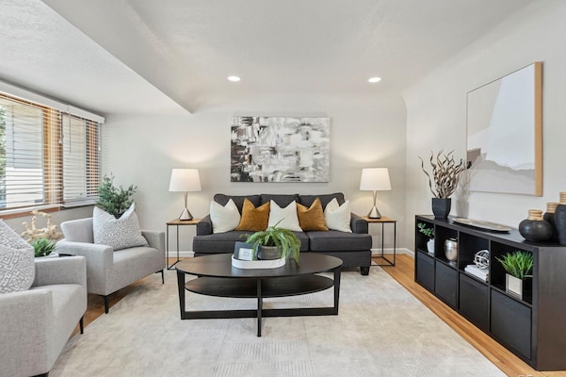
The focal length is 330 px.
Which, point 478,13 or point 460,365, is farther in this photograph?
point 478,13

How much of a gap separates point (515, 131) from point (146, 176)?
4.58m

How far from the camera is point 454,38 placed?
9.73ft

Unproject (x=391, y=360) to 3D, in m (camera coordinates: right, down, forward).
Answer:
(0.69, 1.09, 2.11)

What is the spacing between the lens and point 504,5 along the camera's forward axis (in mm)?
2429

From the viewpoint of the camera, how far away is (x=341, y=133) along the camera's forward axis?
16.6ft

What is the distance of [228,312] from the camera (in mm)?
2716

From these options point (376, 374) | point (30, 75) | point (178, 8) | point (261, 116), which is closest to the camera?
point (376, 374)

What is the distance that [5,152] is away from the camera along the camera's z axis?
10.6ft

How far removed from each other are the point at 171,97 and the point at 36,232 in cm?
203

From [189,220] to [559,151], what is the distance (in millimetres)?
3892

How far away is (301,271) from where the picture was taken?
260 centimetres

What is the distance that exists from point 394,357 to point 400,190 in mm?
3361

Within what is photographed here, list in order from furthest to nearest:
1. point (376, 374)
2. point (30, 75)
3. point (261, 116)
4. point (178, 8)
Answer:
point (261, 116), point (30, 75), point (178, 8), point (376, 374)

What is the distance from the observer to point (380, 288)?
3.52 meters

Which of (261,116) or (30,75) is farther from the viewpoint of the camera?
(261,116)

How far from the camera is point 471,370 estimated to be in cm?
201

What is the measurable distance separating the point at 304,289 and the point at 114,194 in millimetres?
3314

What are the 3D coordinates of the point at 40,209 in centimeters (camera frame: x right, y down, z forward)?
(-272, 24, 366)

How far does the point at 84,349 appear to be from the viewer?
87.9 inches

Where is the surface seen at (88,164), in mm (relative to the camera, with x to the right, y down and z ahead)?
(-2777, -342, 4661)

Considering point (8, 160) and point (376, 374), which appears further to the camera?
point (8, 160)

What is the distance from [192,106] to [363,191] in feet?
9.43
